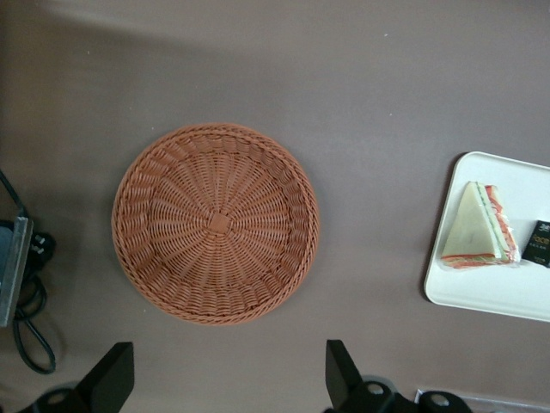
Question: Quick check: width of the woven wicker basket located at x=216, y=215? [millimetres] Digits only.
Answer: 290

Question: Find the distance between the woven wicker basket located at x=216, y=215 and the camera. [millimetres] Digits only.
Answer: 515

